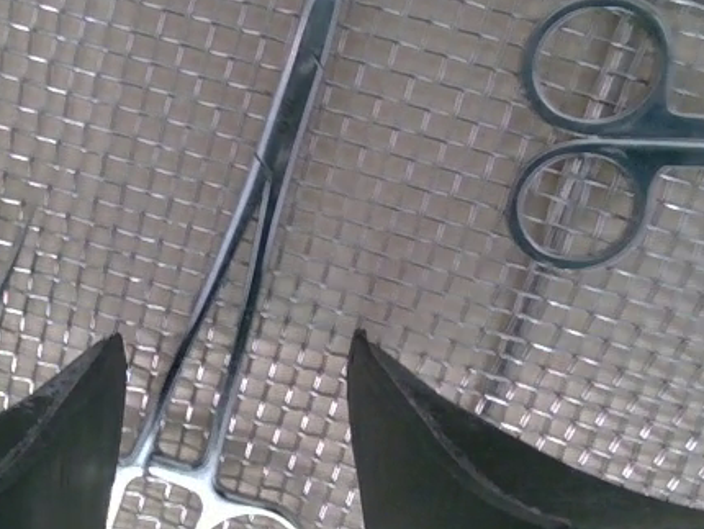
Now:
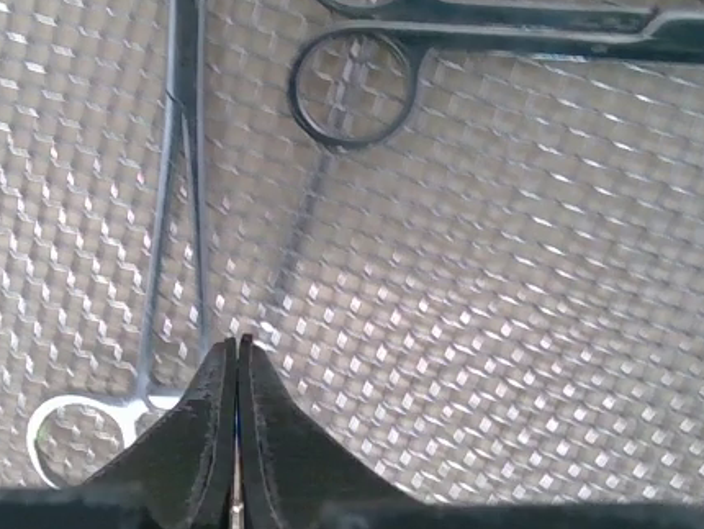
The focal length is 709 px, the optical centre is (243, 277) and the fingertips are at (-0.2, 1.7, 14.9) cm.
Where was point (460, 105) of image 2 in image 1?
[690, 223]
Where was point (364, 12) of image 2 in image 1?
[591, 129]
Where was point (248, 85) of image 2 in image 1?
[462, 207]
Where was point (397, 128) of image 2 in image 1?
[622, 247]
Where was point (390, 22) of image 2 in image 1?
[619, 138]
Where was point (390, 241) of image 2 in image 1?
[608, 365]
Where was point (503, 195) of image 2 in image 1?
out of view
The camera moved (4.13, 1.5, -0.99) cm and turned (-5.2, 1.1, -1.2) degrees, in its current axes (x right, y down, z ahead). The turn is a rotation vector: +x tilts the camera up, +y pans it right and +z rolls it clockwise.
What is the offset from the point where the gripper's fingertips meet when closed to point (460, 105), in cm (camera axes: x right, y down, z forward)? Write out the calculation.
Same point in image 1: (690, 223)
Lens distortion: small
Without the rotation = (690, 223) rotated by (5.2, -1.1, 1.2) degrees = (677, 168)
Shift in x = 677 - 460 = 217 px
Pixels from centre = 677 - 243 = 434 px
Depth = (focal length × move right - pixels from centre × move ahead) / shift = (709 × 4.13 - 434 × (-0.99)) / 217 = (2928.17 - (-429.66)) / 217 = 3357.83 / 217 = 15.5 cm
Right of the camera = (x - centre x) × depth / focal length = (460 - 243) × 15.5 / 709 = 4.7 cm
Down from the camera = (y - centre y) × depth / focal length = (105 - 277) × 15.5 / 709 = -3.8 cm
From the fingertips = (right, down, depth) - fingertips = (4.7, -3.8, 15.5) - (-0.2, 1.7, 14.9) = (4.9, -5.5, 0.6) cm
Between the fingers? no
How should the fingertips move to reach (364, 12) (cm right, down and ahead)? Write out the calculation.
Same point in image 1: (591, 129)
Lens distortion: small
Without the rotation = (591, 129) rotated by (5.2, -1.1, 1.2) degrees = (586, 69)
Shift in x = 586 - 364 = 222 px
Pixels from centre = 586 - 243 = 343 px
Depth = (focal length × move right - pixels from centre × move ahead) / shift = (709 × 4.13 - 343 × (-0.99)) / 222 = (2928.17 - (-339.57)) / 222 = 3267.74 / 222 = 14.7 cm
Right of the camera = (x - centre x) × depth / focal length = (364 - 243) × 14.7 / 709 = 2.5 cm
Down from the camera = (y - centre y) × depth / focal length = (12 - 277) × 14.7 / 709 = -5.5 cm
From the fingertips = (right, down, depth) - fingertips = (2.5, -5.5, 14.7) - (-0.2, 1.7, 14.9) = (2.7, -7.2, -0.2) cm
Between the fingers? no
